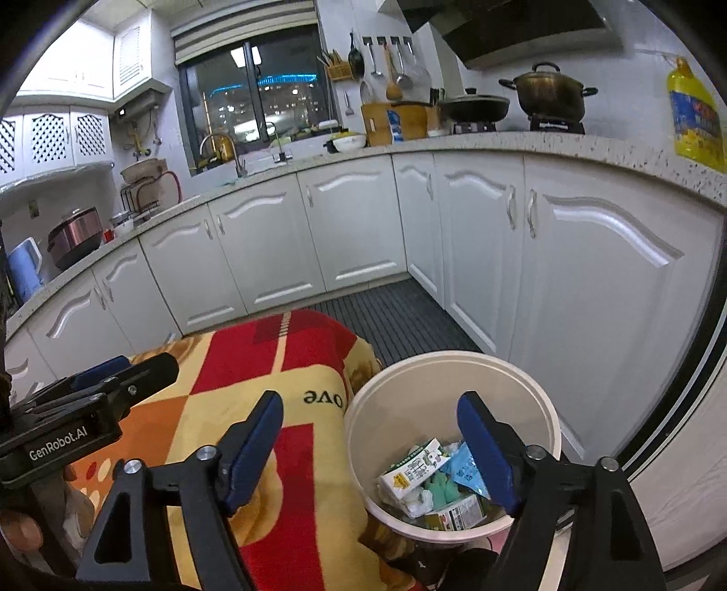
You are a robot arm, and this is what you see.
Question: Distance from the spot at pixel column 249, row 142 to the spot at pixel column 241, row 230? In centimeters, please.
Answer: 87.4 cm.

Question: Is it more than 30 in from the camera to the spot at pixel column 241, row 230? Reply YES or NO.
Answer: YES.

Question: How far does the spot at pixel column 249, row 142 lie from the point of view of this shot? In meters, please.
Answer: 1.525 m.

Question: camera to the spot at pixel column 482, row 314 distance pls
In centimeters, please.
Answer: 87.6 cm.

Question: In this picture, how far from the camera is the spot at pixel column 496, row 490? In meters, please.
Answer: 0.069 m.

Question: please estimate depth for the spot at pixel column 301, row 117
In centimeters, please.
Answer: 151.2 cm.

